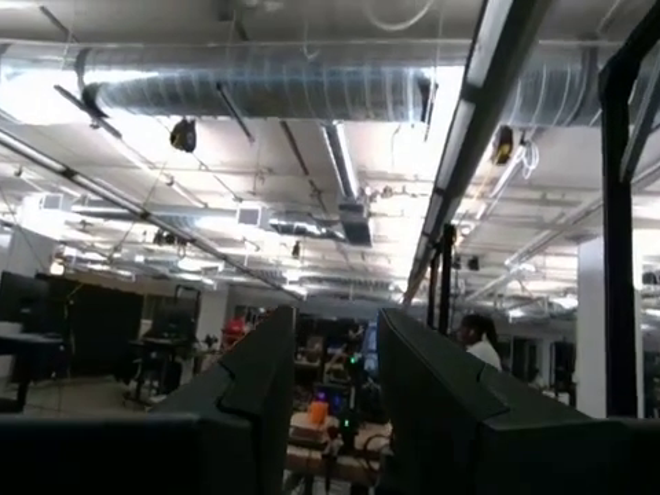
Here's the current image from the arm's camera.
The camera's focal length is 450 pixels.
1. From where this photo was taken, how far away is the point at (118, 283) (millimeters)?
5538
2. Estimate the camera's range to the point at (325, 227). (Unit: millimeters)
5687
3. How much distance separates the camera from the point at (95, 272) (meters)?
5.494
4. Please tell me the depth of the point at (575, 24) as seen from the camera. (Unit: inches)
97.4
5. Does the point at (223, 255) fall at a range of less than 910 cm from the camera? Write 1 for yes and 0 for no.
1
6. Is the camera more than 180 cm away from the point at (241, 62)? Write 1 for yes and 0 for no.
1
